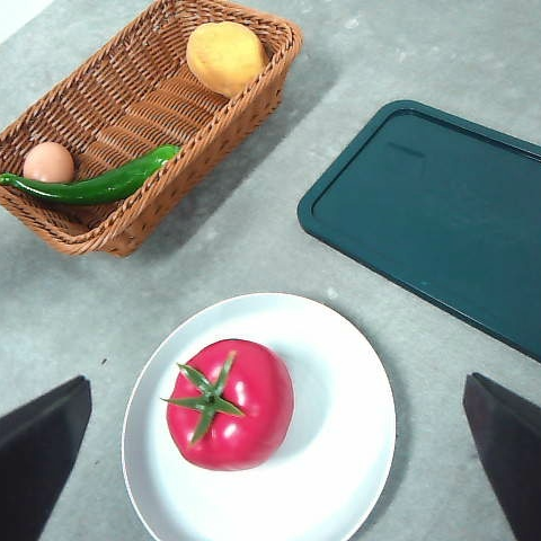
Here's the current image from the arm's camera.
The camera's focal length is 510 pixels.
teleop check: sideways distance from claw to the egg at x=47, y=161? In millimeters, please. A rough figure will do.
The horizontal offset in the image from the tool tip to the egg at x=47, y=161 is 211 millimeters to the left.
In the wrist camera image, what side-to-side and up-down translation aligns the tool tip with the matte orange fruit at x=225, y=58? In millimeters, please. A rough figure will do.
The lateral and vertical move bringing the gripper in line with the matte orange fruit at x=225, y=58 is 46 millimeters to the left and 83 millimeters up.
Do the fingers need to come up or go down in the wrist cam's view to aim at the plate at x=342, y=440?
For pointing at the plate at x=342, y=440, the required shift in the wrist image is down.
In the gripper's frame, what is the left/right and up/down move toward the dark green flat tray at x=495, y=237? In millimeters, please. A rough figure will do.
The sideways and vertical offset from the gripper's axis to the dark green flat tray at x=495, y=237 is 163 millimeters to the right and 44 millimeters down.
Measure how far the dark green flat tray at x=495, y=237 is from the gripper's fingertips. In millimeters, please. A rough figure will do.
Measured at the fingertips, my distance to the dark green flat tray at x=495, y=237 is 311 millimeters.
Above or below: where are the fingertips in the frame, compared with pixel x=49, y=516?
The fingertips appear above pixel x=49, y=516 in the frame.
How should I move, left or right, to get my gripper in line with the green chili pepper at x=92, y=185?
The lateral correction needed for the green chili pepper at x=92, y=185 is to the left.
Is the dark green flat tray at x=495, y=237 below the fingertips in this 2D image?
No.
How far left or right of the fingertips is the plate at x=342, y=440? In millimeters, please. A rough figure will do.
The off-center distance of the plate at x=342, y=440 from the gripper centerline is 41 millimeters to the right.
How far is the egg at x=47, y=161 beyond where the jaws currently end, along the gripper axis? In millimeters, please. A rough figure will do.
Moving straight along its axis, the tool tip reaches the level of the egg at x=47, y=161 after 371 millimeters.
